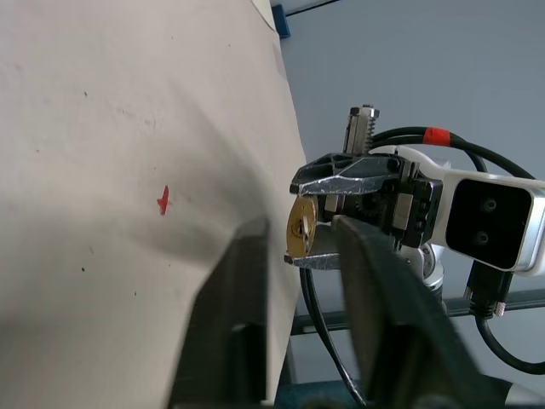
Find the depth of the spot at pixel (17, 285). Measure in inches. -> 3.4 inches or so.
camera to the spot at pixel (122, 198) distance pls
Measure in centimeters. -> The depth is 13.4 centimeters.
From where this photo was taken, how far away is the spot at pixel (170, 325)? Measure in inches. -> Approximately 5.9 inches.
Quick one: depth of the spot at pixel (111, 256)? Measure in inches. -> Depth: 4.8 inches.
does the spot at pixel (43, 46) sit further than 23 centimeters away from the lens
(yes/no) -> no
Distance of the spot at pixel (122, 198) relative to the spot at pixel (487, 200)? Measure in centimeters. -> Approximately 17.2 centimeters.
